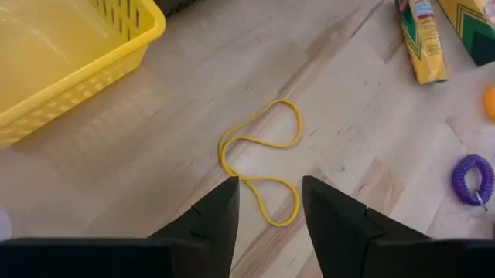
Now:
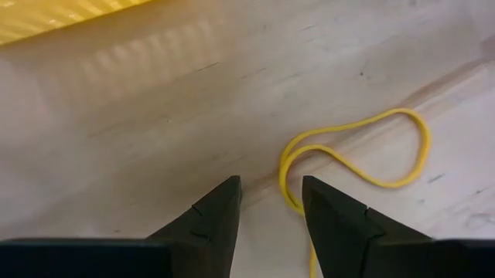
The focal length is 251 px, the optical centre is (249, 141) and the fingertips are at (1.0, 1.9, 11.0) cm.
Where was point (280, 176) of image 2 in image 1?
[222, 162]
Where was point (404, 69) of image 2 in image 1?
[269, 78]
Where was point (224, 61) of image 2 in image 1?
[164, 106]
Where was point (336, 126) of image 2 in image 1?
[244, 122]
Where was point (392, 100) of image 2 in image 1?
[270, 97]
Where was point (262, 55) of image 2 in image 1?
[186, 94]
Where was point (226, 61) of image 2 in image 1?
[165, 105]
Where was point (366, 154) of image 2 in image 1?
[267, 132]
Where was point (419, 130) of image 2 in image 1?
[292, 108]
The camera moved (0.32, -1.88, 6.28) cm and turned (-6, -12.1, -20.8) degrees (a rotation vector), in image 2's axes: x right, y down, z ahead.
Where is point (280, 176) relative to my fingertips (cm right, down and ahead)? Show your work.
In image 1: (222, 162)
Lens distortion: small
Corrected for the turn = (222, 162) rotated by (6, 12.1, 20.8) degrees = (273, 135)
Disparity in y = 135 - 176 = -41 px
Pixels from centre = 135 - 141 = -6 px
Depth = (focal length × move down - pixels from centre × move ahead) / disparity = (251 × (-1.88) - (-6) × 6.28) / (-41) = (-471.88 - (-37.68)) / (-41) = -434.2 / (-41) = 10.6 cm
Right of the camera = (x - centre x) × depth / focal length = (280 - 249) × 10.6 / 251 = 1.3 cm
Down from the camera = (y - centre y) × depth / focal length = (176 - 141) × 10.6 / 251 = 1.5 cm
Offset = (right, down, depth) - fingertips = (1.3, 1.5, 10.6) - (1.0, 1.9, 11.0) = (0.3, -0.4, -0.4) cm
Between the fingers? yes
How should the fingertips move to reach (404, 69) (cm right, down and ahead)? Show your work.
In image 1: (269, 78)
Lens distortion: small
Corrected for the turn = (269, 78) rotated by (6, 12.1, 20.8) degrees = (353, 68)
Disparity in x = 353 - 404 = -51 px
Pixels from centre = 353 - 249 = 104 px
Depth = (focal length × move right - pixels from centre × move ahead) / disparity = (251 × 0.32 - 104 × 6.28) / (-51) = (80.32 - 653.12) / (-51) = -572.8 / (-51) = 11.2 cm
Right of the camera = (x - centre x) × depth / focal length = (404 - 249) × 11.2 / 251 = 6.9 cm
Down from the camera = (y - centre y) × depth / focal length = (69 - 141) × 11.2 / 251 = -3.2 cm
Offset = (right, down, depth) - fingertips = (6.9, -3.2, 11.2) - (1.0, 1.9, 11.0) = (5.9, -5.1, 0.2) cm
Between the fingers? no
